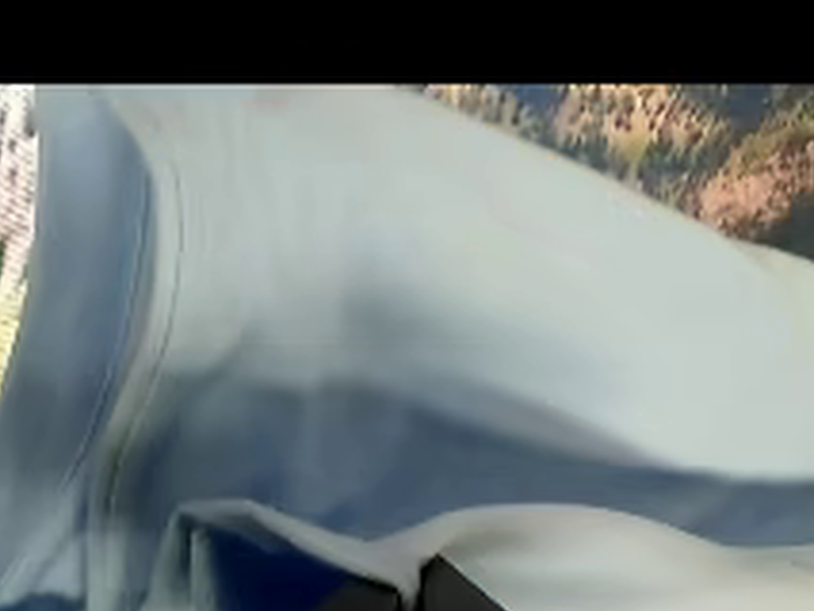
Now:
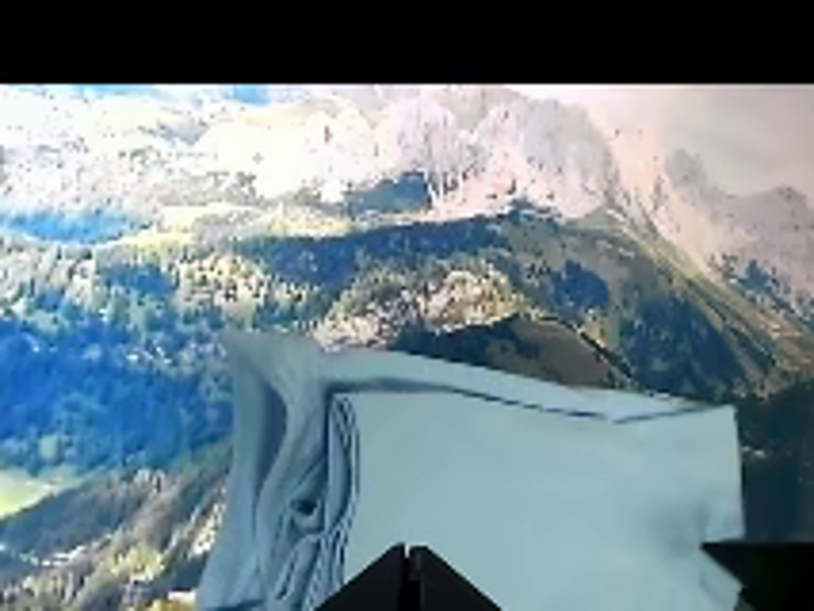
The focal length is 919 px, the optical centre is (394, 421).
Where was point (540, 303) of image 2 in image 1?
out of view
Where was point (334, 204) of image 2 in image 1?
out of view
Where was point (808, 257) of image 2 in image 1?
out of view
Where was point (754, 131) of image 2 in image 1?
out of view
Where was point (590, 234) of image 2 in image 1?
out of view
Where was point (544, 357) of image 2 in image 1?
out of view
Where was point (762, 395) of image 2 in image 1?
out of view
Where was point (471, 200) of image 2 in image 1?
out of view
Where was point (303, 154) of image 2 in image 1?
out of view
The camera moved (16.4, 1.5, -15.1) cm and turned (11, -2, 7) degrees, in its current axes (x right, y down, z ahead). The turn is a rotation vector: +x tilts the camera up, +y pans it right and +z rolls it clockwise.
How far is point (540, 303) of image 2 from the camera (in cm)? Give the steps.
Same point in image 1: out of view, so can't triangulate
Depth by eye: about 58.5 cm
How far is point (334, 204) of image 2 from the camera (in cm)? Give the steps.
Same point in image 1: out of view, so can't triangulate
Depth by eye: about 50.1 cm
